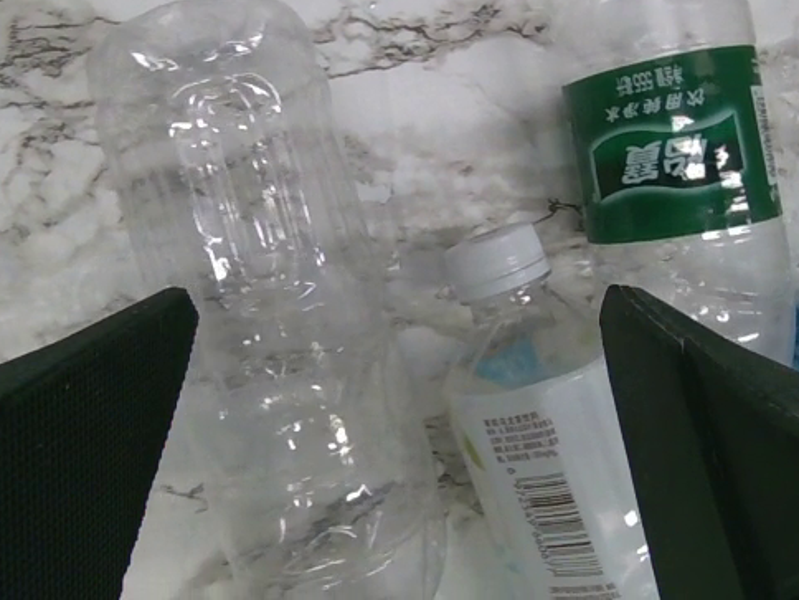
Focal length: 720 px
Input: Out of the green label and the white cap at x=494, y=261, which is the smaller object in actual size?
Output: the white cap
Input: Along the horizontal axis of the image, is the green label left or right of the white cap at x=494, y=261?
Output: right
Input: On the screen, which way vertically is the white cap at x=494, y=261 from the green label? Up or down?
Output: down
